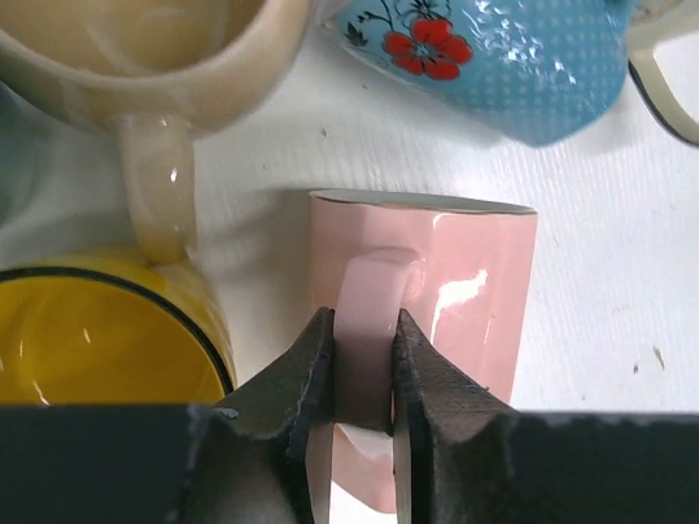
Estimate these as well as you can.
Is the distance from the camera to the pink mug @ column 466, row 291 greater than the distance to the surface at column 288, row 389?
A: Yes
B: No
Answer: A
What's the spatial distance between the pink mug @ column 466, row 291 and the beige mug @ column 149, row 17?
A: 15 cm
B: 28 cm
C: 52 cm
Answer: A
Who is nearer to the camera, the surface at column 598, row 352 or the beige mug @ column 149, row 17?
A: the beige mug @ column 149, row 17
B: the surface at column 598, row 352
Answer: A
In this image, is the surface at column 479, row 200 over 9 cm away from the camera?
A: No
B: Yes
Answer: B
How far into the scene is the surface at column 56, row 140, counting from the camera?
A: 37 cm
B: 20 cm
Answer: B
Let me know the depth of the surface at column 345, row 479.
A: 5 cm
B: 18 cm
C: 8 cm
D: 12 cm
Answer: B
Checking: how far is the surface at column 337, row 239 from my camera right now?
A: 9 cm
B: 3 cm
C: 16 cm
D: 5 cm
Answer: C
